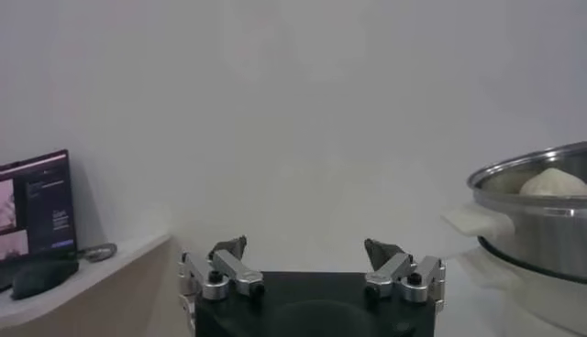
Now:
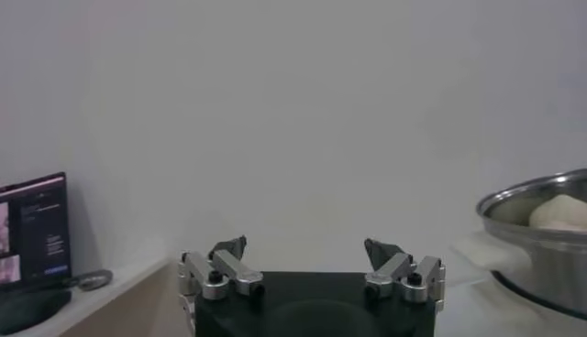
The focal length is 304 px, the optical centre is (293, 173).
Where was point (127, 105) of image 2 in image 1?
[126, 83]
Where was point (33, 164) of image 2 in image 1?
[35, 142]
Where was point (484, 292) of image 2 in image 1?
[471, 259]
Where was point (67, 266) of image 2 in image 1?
[73, 240]
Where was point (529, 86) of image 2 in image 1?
[528, 64]
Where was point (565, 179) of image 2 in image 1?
[554, 153]
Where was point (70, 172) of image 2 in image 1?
[72, 149]
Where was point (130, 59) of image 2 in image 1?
[129, 35]
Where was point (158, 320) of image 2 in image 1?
[161, 292]
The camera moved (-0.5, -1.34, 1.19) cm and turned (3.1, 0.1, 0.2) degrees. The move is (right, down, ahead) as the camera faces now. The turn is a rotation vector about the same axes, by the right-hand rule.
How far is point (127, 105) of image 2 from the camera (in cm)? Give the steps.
Same point in image 1: (126, 83)
Lens distortion: small
Without the rotation = (126, 83) rotated by (-3.1, -0.1, -0.2) degrees = (127, 101)
Parallax in y = 101 - 105 = -4 px, too small to triangulate
Depth by eye ≈ 70.5 cm
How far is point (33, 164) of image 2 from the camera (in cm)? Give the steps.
Same point in image 1: (35, 142)
Lens distortion: small
Without the rotation = (35, 142) rotated by (-3.1, -0.1, -0.2) degrees = (35, 159)
Parallax in y = 159 - 164 = -5 px, too small to triangulate
Depth by eye ≈ 73.6 cm
